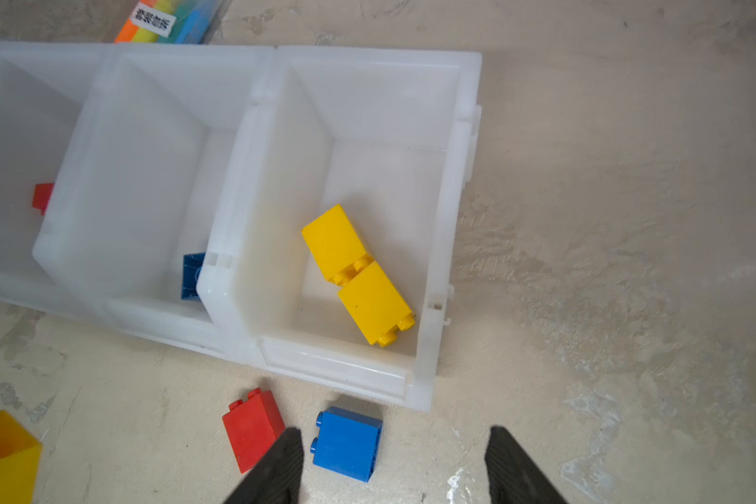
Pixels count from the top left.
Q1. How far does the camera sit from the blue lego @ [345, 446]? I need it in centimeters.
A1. 20.4 centimetres

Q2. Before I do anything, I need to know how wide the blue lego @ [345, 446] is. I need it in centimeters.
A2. 4.0 centimetres

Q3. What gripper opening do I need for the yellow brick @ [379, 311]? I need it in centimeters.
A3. 3.2 centimetres

